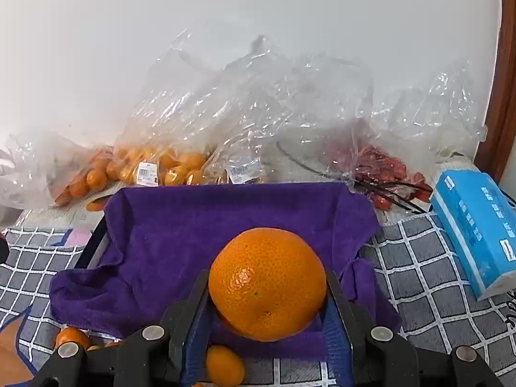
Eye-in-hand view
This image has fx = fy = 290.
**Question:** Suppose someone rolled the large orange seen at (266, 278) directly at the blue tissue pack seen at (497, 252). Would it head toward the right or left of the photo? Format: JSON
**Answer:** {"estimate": "right"}

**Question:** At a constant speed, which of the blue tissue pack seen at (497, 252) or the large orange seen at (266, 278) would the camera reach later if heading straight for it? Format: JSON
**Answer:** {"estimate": "the blue tissue pack"}

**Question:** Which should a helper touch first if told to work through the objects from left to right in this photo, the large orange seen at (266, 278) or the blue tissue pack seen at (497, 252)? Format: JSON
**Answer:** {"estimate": "the large orange"}

